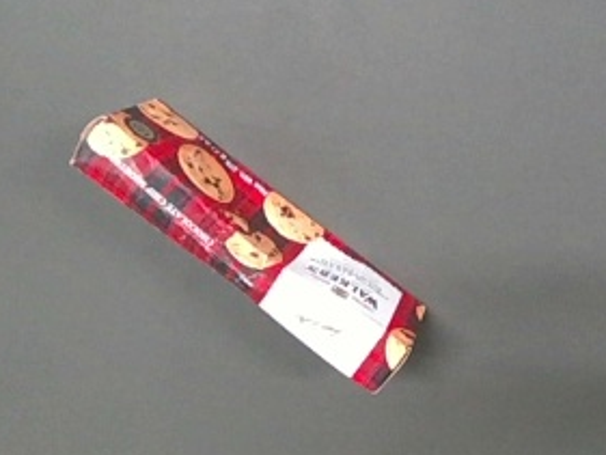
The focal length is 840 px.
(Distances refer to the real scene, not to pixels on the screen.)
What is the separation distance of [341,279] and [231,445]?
6.59 inches

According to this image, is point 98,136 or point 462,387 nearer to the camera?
point 98,136

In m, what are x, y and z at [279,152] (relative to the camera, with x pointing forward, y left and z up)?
(0.563, 0.014, 0.050)

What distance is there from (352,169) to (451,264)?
0.308 ft

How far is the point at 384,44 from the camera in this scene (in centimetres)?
54.1

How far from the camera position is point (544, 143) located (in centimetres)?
54.2

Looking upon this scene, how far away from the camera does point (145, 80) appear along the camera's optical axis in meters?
0.563

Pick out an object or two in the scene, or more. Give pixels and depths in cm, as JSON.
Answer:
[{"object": "cookie box", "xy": [253, 244], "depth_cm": 52.3}]

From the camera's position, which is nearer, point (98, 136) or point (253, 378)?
point (98, 136)

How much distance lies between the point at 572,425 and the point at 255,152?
29.6 cm

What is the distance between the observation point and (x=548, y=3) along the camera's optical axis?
52.3cm

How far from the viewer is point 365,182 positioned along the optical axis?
0.561m

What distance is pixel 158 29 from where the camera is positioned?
0.555m

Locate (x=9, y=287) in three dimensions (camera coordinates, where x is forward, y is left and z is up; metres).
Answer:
(0.601, 0.200, -0.042)

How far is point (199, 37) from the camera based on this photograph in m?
0.553

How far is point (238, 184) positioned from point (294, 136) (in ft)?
0.167

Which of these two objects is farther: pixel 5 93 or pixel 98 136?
pixel 5 93

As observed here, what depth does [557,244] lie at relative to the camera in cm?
55.5
